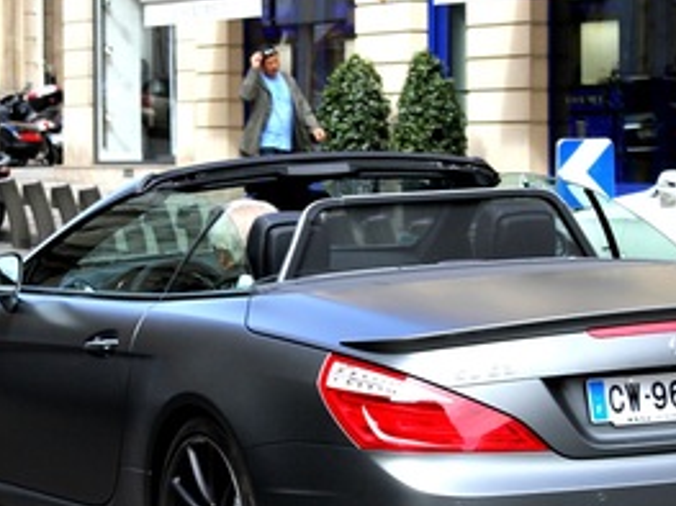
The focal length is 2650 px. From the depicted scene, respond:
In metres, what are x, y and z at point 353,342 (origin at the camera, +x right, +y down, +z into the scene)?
(0.04, 0.22, 6.62)

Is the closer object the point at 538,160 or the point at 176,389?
the point at 176,389

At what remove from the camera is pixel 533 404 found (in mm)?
6538

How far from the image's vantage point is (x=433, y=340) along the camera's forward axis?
654 cm

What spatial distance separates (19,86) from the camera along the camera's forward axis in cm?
5112

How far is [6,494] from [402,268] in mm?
1744

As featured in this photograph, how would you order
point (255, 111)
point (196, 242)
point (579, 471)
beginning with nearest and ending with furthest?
1. point (579, 471)
2. point (196, 242)
3. point (255, 111)

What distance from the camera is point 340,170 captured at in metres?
8.34

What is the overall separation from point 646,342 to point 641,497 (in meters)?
0.40

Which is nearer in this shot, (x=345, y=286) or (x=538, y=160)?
(x=345, y=286)

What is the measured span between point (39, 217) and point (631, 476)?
18357mm

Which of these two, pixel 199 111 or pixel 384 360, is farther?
pixel 199 111

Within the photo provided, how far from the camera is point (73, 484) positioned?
790 centimetres

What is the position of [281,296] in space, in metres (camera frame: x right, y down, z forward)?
(-0.15, 0.12, 7.11)

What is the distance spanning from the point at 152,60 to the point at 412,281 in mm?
28674

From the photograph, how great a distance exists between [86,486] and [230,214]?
91cm

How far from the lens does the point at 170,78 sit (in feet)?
114

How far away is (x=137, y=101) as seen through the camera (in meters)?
35.8

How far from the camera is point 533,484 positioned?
645 centimetres

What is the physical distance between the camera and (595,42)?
2655cm

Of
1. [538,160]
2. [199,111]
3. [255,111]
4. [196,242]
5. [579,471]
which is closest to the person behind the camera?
[579,471]

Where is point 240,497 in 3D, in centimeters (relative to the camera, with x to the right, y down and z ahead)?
(-25, 64, 688)

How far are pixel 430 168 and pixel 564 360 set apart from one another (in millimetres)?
1867
